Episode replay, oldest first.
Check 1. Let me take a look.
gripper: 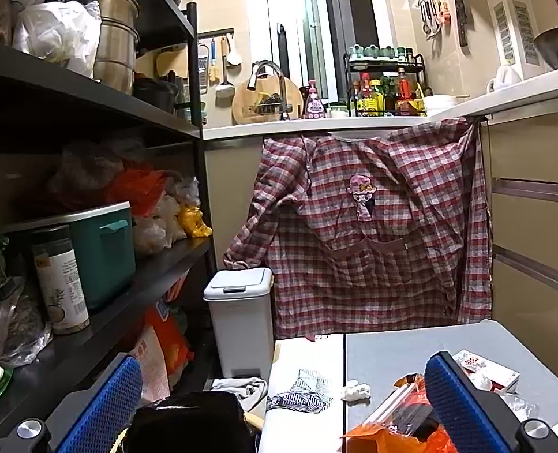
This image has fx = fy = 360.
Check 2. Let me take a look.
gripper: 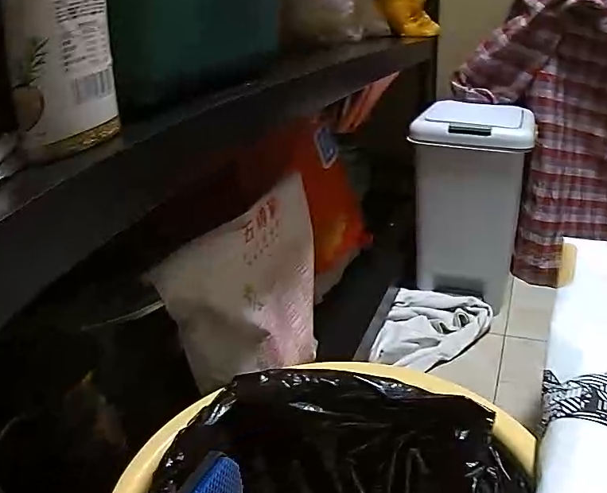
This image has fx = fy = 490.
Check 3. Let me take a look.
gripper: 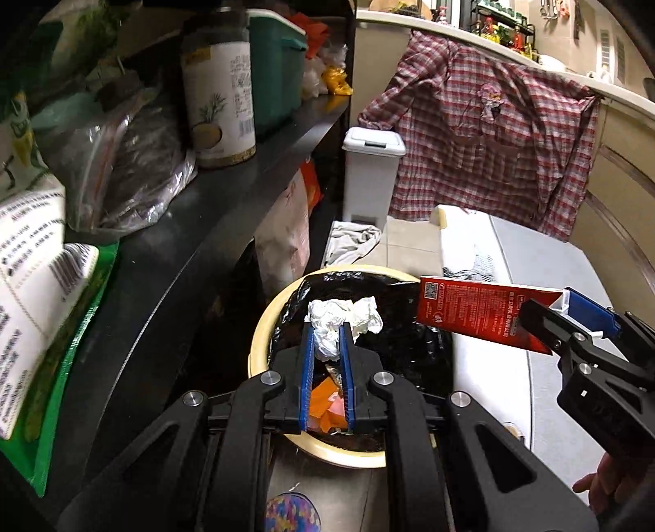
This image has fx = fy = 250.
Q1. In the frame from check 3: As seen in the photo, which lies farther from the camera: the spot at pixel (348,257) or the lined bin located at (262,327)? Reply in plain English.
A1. For the spot at pixel (348,257) versus the lined bin located at (262,327), the deeper object is the spot at pixel (348,257).

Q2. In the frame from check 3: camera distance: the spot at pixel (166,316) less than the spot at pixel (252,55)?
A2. Yes

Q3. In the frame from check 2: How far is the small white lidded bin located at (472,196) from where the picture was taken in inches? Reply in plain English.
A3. Looking through the camera, the small white lidded bin located at (472,196) is about 29.8 inches away.

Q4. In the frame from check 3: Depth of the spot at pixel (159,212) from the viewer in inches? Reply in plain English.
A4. Along the camera's viewing axis, the spot at pixel (159,212) is 5.9 inches out.

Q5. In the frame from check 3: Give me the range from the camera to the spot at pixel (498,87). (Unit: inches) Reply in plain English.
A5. The range from the camera to the spot at pixel (498,87) is 22.9 inches.

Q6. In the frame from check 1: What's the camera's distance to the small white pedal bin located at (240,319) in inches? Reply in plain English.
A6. From where the picture was taken, the small white pedal bin located at (240,319) is about 41.0 inches away.

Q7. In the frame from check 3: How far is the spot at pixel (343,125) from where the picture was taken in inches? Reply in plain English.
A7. The distance from the camera to the spot at pixel (343,125) is 34.1 inches.

